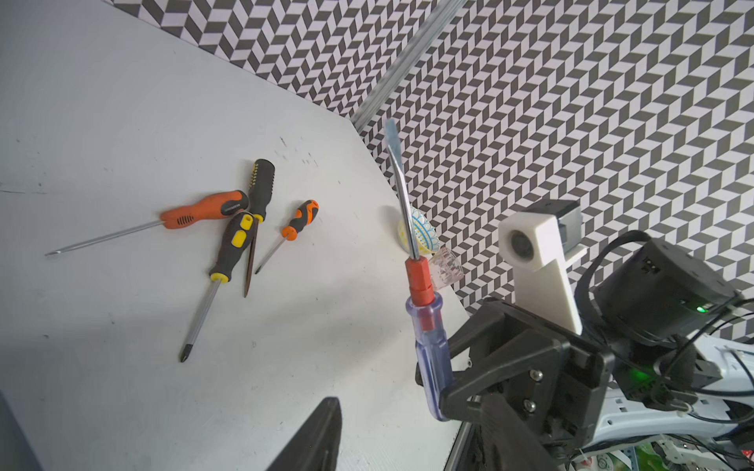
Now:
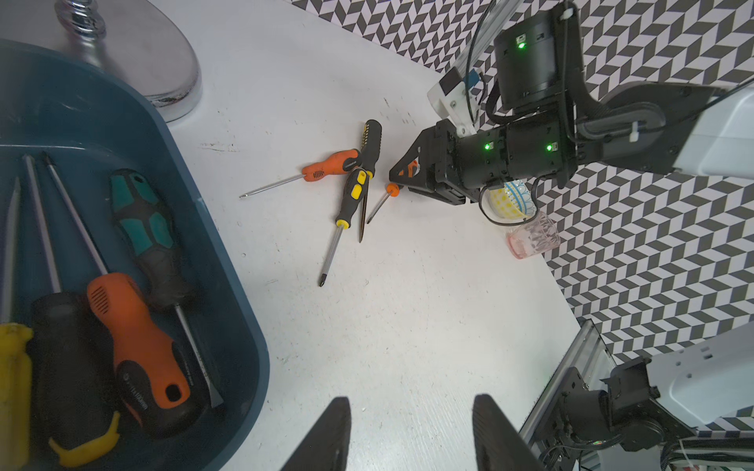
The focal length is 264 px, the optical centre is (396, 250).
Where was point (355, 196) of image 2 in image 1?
[237, 243]
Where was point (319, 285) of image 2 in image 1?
[181, 360]
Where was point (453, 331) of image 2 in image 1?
[363, 381]
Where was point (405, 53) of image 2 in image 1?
[307, 97]
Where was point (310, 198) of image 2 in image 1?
[172, 247]
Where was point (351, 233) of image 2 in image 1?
[232, 287]
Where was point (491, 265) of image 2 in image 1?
[401, 301]
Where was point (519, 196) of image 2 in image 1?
[425, 233]
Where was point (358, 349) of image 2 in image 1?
[239, 435]
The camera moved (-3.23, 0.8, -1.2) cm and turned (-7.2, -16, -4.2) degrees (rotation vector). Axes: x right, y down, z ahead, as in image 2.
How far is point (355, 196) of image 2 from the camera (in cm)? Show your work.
In image 1: (237, 243)
Lens distortion: small
With the camera's turn undone = (237, 243) rotated by (7.2, 16, 4.2) degrees = (326, 204)
Parallax in x = 326 - 355 = -29 px
Pixels from centre = 326 - 396 = -70 px
Depth = (focal length · move right - pixels from centre · move ahead) / parallax = (264 · (-3.23) - (-70) · (-1.2)) / (-29) = (-852.72 - 84) / (-29) = -936.72 / (-29) = 32.3 cm
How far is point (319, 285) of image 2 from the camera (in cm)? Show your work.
In image 1: (181, 360)
Lens distortion: small
With the camera's turn undone = (181, 360) rotated by (7.2, 16, 4.2) degrees = (283, 299)
Parallax in x = 283 - 319 = -36 px
Pixels from centre = 283 - 396 = -113 px
Depth = (focal length · move right - pixels from centre · move ahead) / parallax = (264 · (-3.23) - (-113) · (-1.2)) / (-36) = (-852.72 - 135.6) / (-36) = -988.32 / (-36) = 27.5 cm
